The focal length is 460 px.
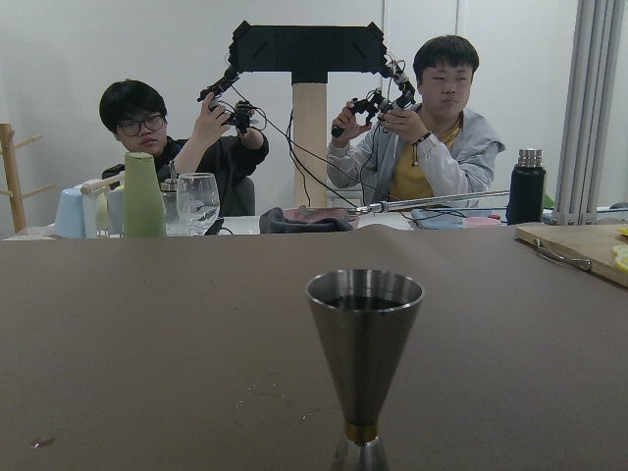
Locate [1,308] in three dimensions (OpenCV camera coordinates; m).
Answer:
(-0.319, 0.072, 0.462)

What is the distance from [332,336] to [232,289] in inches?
13.73

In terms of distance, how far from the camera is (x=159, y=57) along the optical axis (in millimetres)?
2392

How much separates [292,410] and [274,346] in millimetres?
90

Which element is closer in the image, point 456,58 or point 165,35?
point 456,58

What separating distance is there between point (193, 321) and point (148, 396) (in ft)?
0.406

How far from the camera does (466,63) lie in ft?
4.598

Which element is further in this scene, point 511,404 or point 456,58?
point 456,58

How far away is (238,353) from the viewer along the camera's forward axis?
370mm

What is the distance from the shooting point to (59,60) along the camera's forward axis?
91.70 inches

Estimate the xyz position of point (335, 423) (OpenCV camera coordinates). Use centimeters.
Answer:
(1.3, 11.5, 28.4)

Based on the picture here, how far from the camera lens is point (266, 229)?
885mm

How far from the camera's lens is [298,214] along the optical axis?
39.63 inches

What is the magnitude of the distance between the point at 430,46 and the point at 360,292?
4.598 feet

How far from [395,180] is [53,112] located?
187.2 cm

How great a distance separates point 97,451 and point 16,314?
256 millimetres

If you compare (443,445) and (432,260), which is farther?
(432,260)

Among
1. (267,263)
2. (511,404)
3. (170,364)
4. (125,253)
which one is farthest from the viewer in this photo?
(125,253)

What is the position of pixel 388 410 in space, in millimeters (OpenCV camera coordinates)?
(48, 112, 296)

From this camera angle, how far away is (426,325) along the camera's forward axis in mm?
419

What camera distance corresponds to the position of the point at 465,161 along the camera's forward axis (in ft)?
4.951

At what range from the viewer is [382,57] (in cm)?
128.9

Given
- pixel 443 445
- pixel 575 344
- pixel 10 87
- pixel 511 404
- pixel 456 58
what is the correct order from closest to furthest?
pixel 443 445 → pixel 511 404 → pixel 575 344 → pixel 456 58 → pixel 10 87
